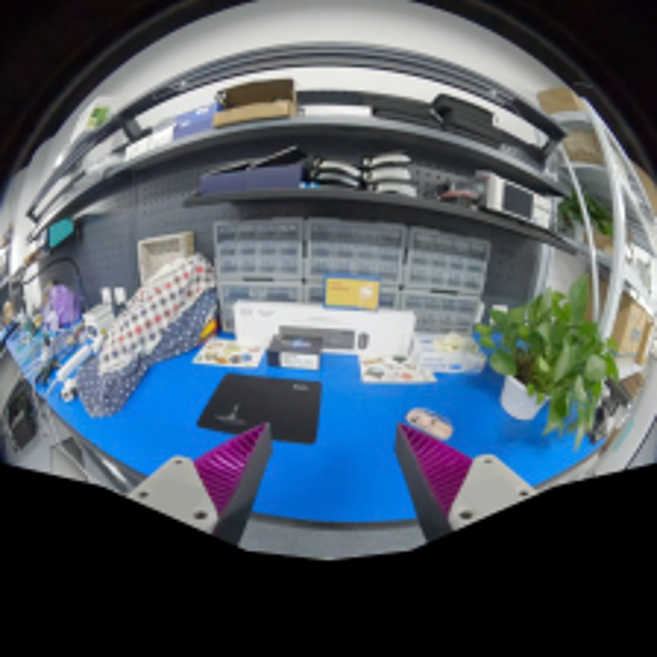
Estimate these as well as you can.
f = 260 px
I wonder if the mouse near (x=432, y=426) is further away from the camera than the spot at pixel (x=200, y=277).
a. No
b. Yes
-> a.
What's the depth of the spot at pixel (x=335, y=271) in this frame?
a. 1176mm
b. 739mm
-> b.
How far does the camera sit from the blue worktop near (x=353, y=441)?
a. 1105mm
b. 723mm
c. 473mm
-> c.
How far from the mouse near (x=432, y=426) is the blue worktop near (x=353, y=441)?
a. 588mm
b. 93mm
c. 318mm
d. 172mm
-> d.
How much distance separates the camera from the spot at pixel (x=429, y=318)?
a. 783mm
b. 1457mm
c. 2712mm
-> a.
